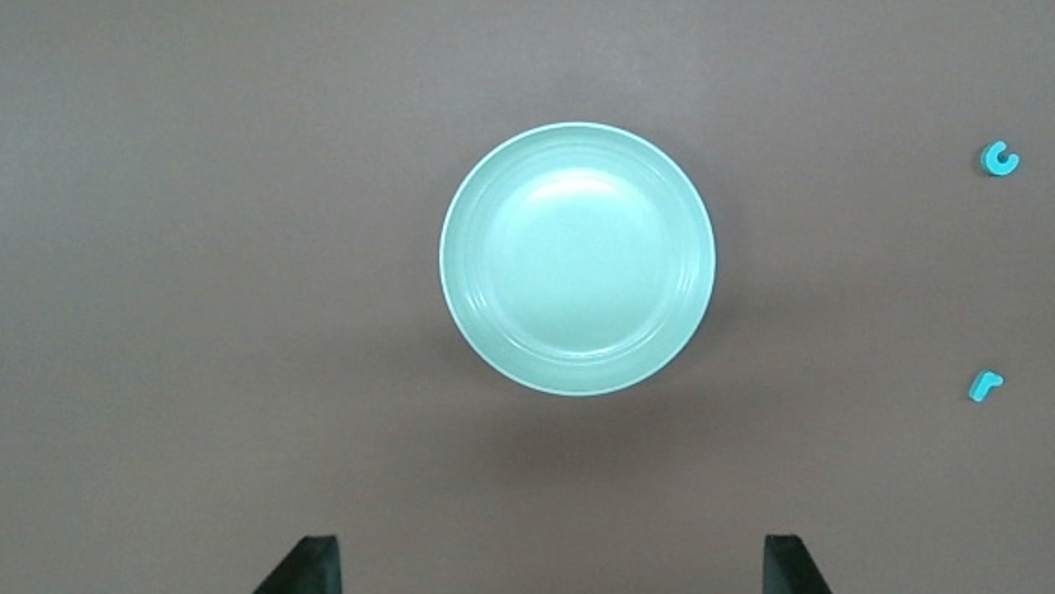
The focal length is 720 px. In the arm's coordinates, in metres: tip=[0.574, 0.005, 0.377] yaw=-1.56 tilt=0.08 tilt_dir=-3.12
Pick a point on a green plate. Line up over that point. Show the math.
Green plate: pixel (579, 260)
Spot straight below the gripper: (584, 279)
Error right in the image ≈ -0.004 m
Error up in the image ≈ 0.014 m
Image right, in the arm's axes = (cos(yaw), sin(yaw)) = (cos(-1.56), sin(-1.56)) = (0.011, -1.000)
Image up, in the arm's axes = (-sin(yaw), cos(yaw)) = (1.000, 0.011)
Move = error right * image right + error up * image up = -0.004 * (0.011, -1.000) + 0.014 * (1.000, 0.011) = (0.014, 0.004) m
Goal = tip + move = (0.574, 0.005) + (0.014, 0.004) = (0.588, 0.009) m
Distance to move = sqrt(0.014^2 + 0.004^2) = 0.015 m
Lined up to begin with (within 0.02 m)? 0.015 < 0.02, so yes
